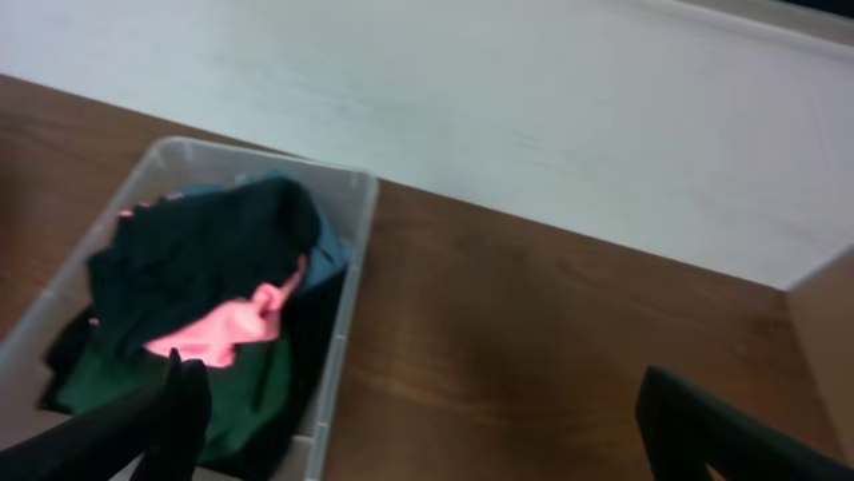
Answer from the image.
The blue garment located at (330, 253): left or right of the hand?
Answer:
I'd say left.
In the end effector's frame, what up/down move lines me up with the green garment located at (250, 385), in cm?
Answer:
The gripper should go 21.1 centimetres down.
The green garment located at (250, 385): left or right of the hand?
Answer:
I'd say left.
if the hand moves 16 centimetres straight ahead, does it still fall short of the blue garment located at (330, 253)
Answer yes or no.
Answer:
yes
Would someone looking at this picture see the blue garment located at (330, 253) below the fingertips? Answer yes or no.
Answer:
No.
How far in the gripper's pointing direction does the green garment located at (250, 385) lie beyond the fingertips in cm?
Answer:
Close to 22.6 centimetres.
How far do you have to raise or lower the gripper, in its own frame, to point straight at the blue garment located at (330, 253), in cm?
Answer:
The gripper should go 15.6 centimetres down.
